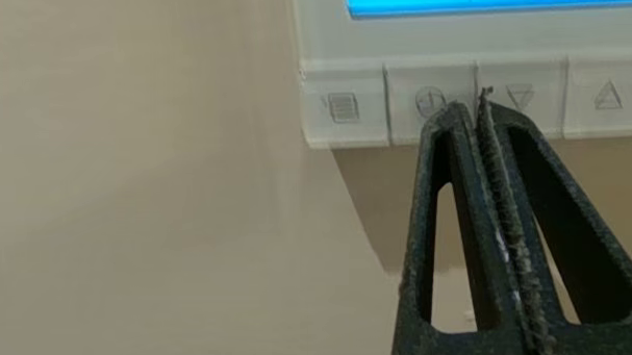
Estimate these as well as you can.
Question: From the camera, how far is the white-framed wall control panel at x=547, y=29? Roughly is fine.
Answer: 11 cm

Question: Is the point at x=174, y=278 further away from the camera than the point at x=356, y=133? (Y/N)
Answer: Y

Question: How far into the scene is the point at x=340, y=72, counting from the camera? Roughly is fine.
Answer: 11 cm

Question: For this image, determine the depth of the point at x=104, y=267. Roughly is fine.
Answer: 16 cm

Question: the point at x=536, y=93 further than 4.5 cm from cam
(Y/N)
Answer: Y

